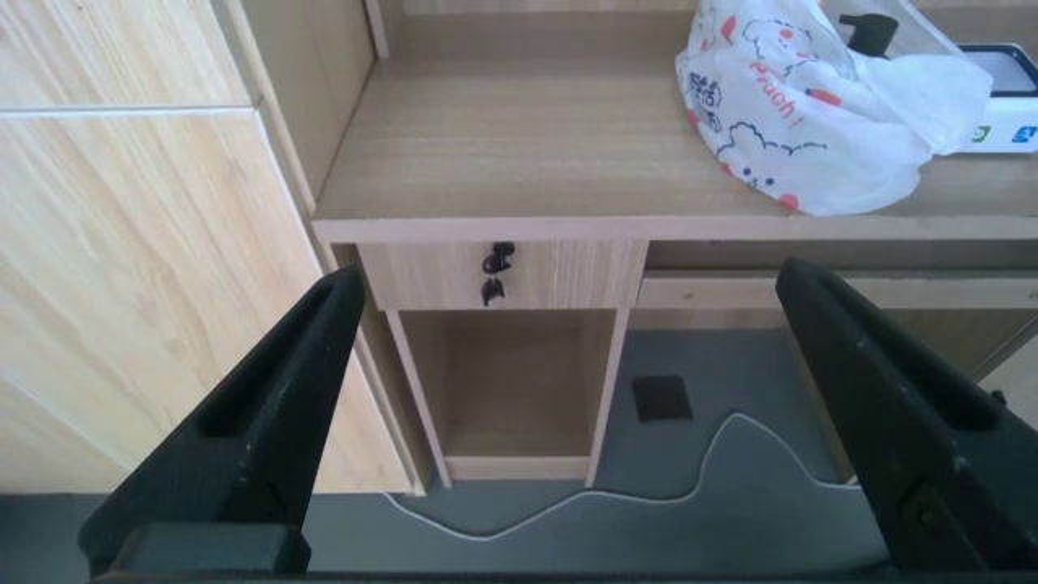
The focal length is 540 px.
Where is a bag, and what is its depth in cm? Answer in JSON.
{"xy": [823, 120], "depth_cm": 46.2}
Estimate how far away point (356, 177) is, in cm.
53.7
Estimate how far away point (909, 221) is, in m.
0.506
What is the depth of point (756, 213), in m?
0.505
